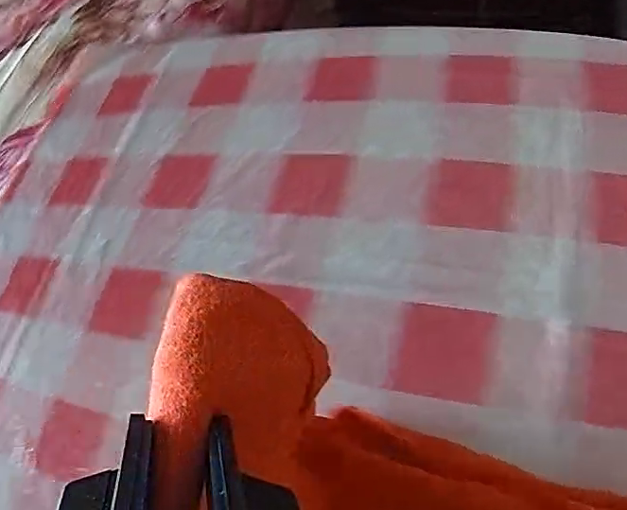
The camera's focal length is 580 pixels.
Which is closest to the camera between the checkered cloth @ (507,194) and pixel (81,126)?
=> The checkered cloth @ (507,194) is the nearer one.
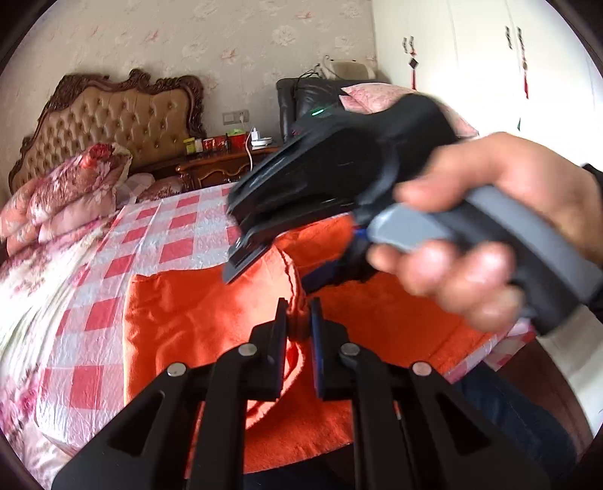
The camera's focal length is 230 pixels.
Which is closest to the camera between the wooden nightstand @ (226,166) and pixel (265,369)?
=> Pixel (265,369) is the nearer one.
